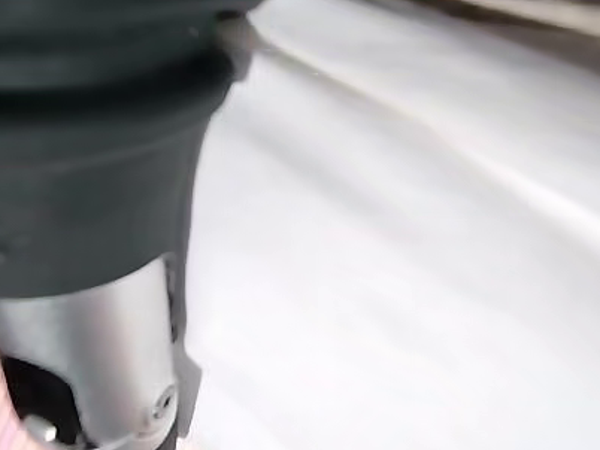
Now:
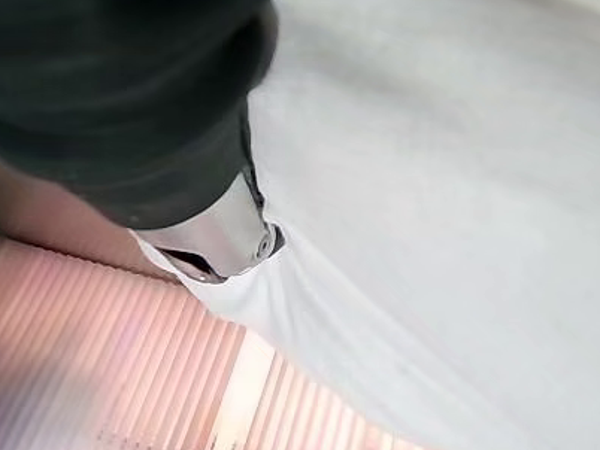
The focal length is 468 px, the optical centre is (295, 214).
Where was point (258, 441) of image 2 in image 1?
out of view
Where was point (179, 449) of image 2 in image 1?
out of view
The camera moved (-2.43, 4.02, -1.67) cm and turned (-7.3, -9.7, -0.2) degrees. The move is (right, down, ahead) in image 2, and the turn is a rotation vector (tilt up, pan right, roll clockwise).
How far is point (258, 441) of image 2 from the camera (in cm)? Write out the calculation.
Match in image 1: out of view, so can't triangulate
Depth by eye ≈ 162.5 cm
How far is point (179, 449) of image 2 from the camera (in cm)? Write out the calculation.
Match in image 1: out of view, so can't triangulate
Depth by eye ≈ 164.3 cm
